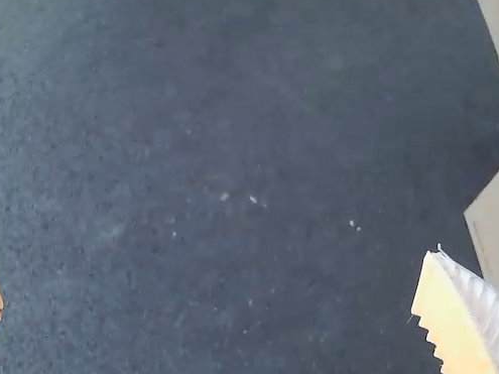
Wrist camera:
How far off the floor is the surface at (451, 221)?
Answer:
Its height is 0.0 cm.
